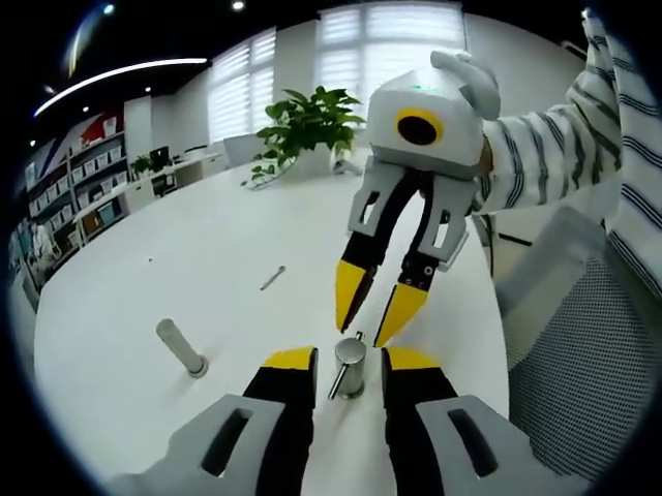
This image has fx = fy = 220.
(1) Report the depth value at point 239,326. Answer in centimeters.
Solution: about 21.4 cm
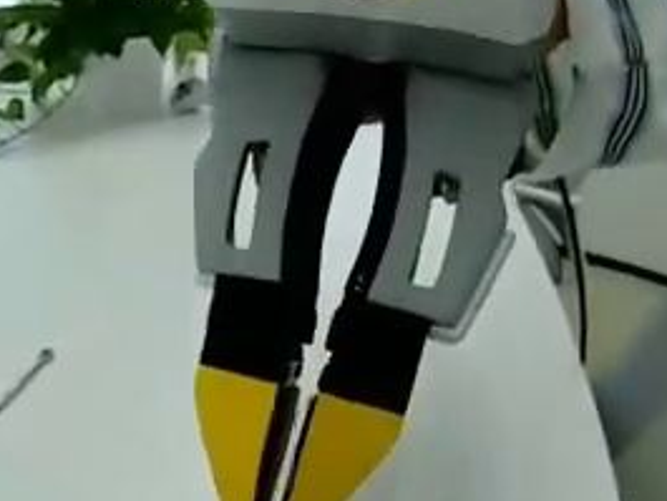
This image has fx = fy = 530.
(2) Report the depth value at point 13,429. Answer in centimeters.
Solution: about 20.5 cm
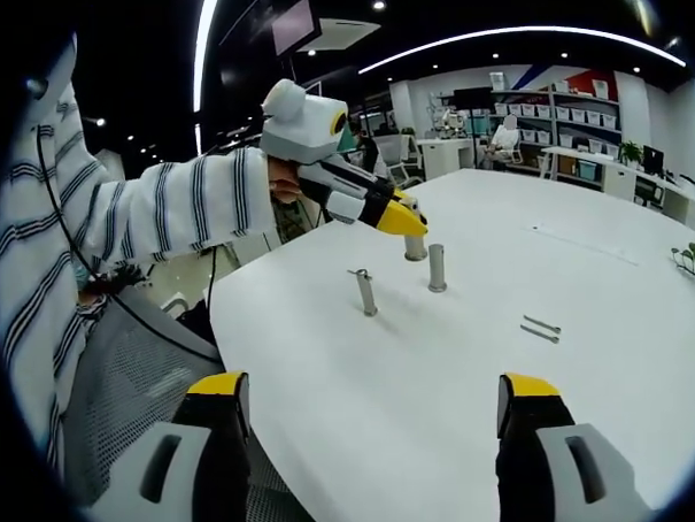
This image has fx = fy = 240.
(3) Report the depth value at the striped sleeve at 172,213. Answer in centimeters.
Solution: about 18.9 cm
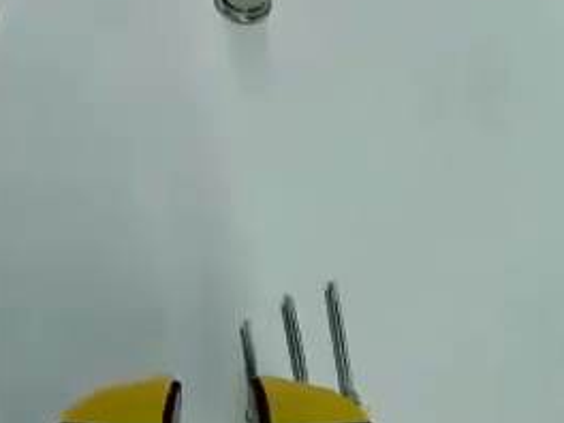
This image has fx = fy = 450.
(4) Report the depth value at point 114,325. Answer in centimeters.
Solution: about 14.5 cm
